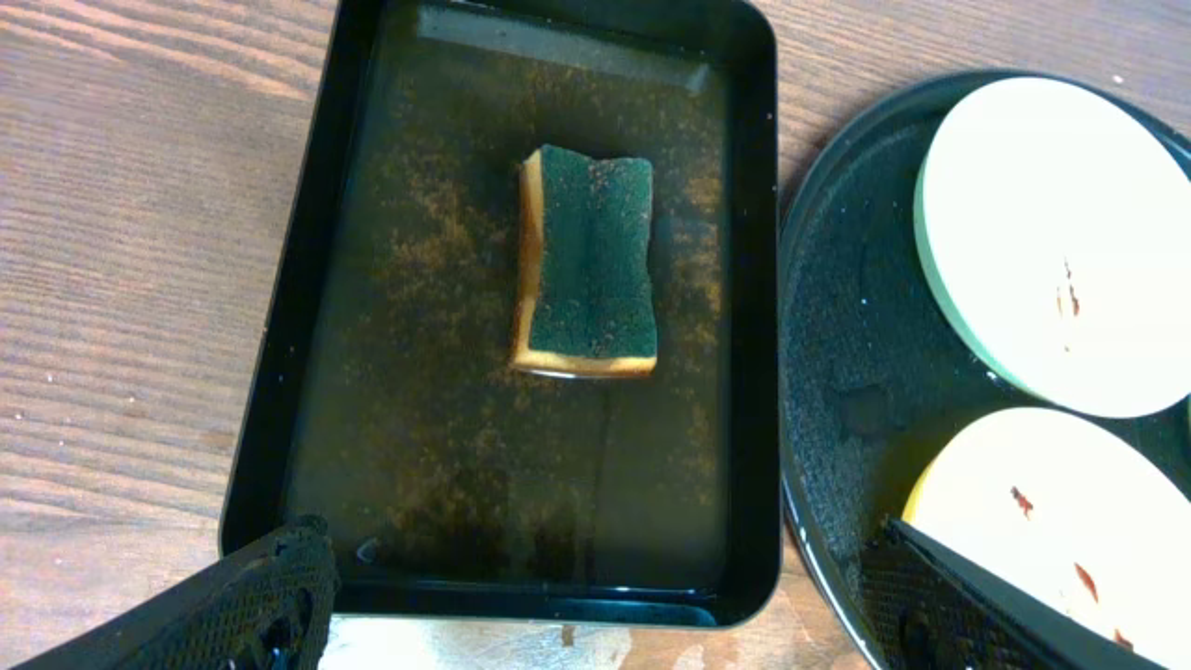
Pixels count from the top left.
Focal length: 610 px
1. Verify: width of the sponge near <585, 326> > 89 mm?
nope
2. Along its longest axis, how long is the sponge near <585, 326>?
approx. 8.9 cm
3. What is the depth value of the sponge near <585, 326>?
approx. 23.2 cm
